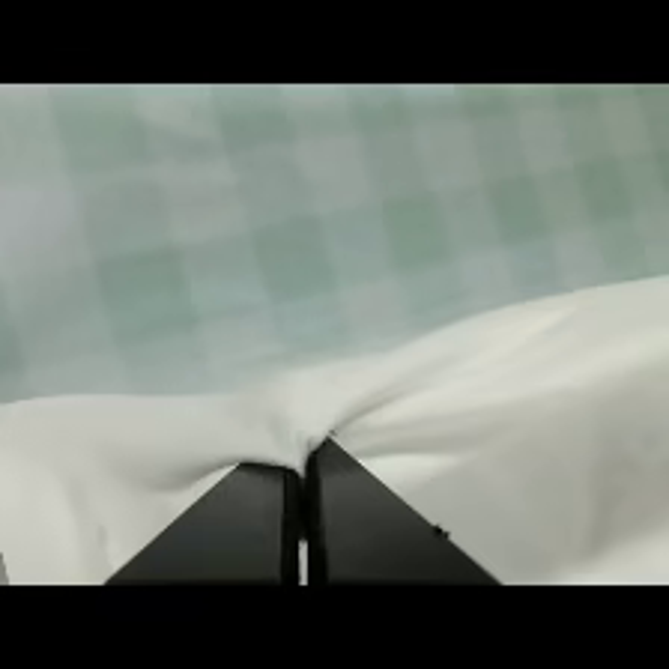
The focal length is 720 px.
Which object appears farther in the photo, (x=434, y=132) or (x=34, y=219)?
(x=434, y=132)

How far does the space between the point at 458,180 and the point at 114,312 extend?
210 mm

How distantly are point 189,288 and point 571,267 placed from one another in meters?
0.239

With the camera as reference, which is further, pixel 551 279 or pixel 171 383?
pixel 551 279

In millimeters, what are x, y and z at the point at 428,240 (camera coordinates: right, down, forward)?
(64, -58, 395)

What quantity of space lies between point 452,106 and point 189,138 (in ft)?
0.531

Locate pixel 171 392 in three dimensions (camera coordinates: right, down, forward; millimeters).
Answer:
(-63, 21, 321)

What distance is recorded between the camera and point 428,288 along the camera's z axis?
0.390 meters

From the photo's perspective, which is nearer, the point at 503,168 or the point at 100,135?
the point at 100,135

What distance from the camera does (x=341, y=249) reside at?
0.370m

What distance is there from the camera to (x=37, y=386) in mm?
299

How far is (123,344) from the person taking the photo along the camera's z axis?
31.5 centimetres

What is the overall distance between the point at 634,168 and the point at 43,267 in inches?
14.92

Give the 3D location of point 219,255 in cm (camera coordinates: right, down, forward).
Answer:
(-4.4, -4.3, 34.2)

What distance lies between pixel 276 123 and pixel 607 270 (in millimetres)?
231

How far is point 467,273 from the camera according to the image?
0.402 metres

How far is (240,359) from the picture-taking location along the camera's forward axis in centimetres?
33.5

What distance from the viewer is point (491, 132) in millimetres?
426

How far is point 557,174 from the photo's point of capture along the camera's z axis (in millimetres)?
444

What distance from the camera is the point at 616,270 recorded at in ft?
1.488

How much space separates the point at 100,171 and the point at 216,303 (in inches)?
3.08
